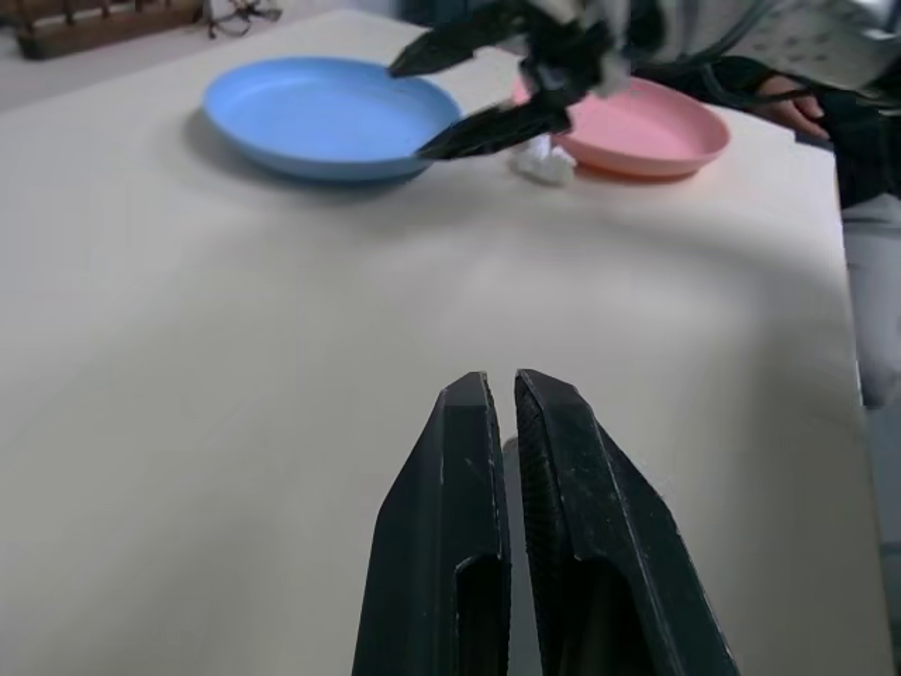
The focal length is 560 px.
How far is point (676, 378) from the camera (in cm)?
28.6
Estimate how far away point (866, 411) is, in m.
0.29
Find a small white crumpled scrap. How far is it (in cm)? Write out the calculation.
Position in the image: (542, 165)
Endpoints: (535, 180), (551, 143)
Apparent size = sqrt((551 - 535)^2 + (180 - 143)^2) = 40 px
True size ≈ 3.0 cm
Distance = focal length * true size / apparent size = 560 * 3.0 / 40 = 42.0 cm
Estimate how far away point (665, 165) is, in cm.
41.8
